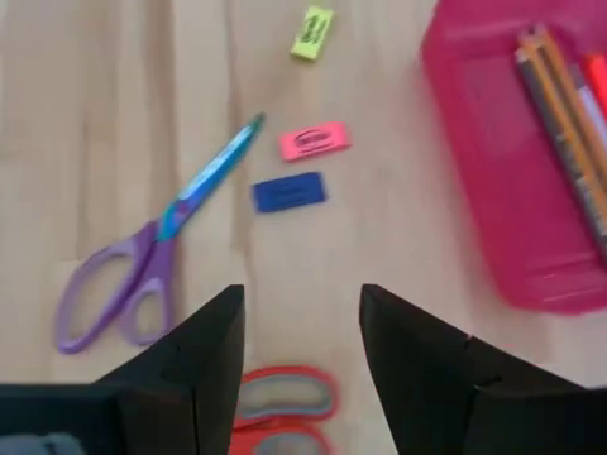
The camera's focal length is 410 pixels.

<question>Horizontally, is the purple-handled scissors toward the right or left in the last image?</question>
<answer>Left.</answer>
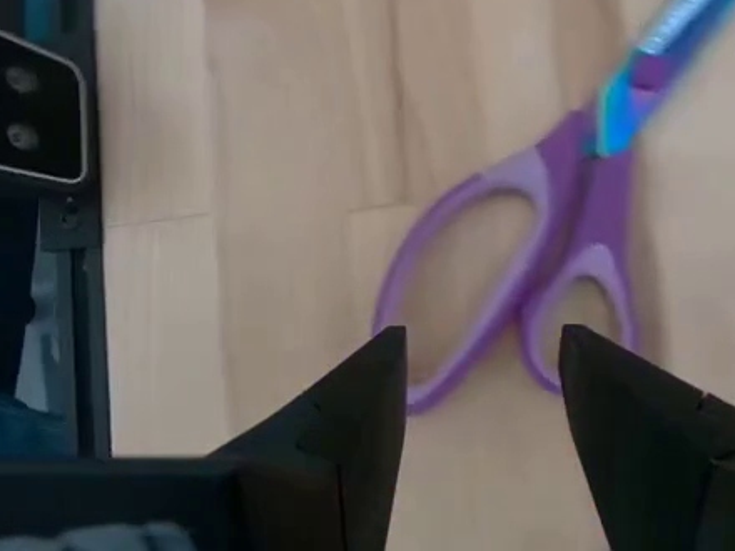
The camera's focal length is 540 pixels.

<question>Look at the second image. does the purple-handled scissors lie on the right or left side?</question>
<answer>Right.</answer>
